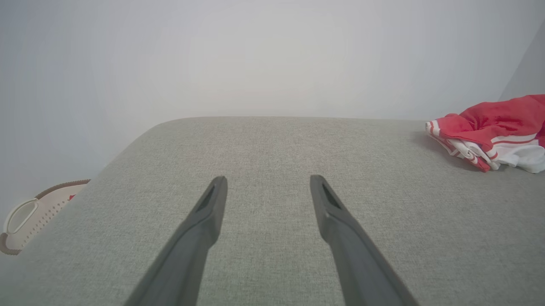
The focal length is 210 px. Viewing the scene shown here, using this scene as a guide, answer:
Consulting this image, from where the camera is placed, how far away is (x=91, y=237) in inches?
8.68

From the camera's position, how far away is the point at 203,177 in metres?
0.284

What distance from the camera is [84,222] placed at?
237mm

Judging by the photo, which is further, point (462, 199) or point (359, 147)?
point (359, 147)

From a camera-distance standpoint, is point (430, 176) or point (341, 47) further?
point (341, 47)

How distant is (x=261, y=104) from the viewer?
596 mm

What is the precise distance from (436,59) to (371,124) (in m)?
0.377

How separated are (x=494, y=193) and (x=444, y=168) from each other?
56 millimetres

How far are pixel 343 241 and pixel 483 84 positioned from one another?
2.727 ft

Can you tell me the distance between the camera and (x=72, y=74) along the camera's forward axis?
0.517 meters

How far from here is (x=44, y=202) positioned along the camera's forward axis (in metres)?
0.529

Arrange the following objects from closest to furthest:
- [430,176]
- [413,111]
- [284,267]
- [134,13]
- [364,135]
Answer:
[284,267] < [430,176] < [364,135] < [134,13] < [413,111]

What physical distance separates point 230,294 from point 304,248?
0.248 feet

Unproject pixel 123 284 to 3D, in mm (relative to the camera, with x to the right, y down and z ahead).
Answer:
(-133, 124, 179)

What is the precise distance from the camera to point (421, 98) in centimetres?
60.6

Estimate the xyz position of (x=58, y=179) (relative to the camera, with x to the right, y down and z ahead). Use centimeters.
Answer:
(-67.2, 10.3, 62.5)

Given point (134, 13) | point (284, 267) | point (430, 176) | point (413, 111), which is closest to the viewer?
point (284, 267)

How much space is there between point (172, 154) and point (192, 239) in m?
0.300

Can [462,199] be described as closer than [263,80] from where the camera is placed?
Yes

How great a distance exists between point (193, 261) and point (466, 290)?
226 millimetres

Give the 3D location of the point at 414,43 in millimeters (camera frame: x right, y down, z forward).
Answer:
(375, -271, 527)

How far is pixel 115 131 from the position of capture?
24.20 inches

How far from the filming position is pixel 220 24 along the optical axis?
48.7 centimetres
